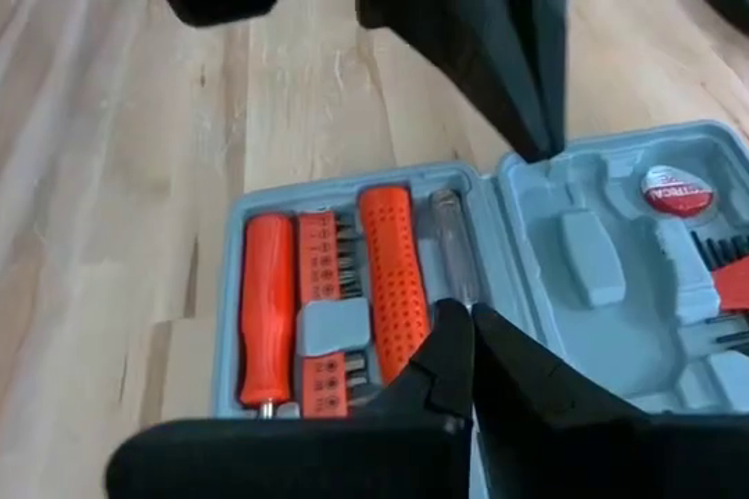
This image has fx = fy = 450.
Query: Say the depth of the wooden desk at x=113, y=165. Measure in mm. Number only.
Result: 266
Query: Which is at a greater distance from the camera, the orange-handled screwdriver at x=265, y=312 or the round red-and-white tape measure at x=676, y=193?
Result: round red-and-white tape measure
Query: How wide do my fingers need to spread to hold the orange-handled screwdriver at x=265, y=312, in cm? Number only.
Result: 2.3
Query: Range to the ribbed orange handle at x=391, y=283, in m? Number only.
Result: 0.195
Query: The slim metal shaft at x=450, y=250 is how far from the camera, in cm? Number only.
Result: 20.2
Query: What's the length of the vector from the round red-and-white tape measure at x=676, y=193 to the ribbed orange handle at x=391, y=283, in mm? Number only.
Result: 146
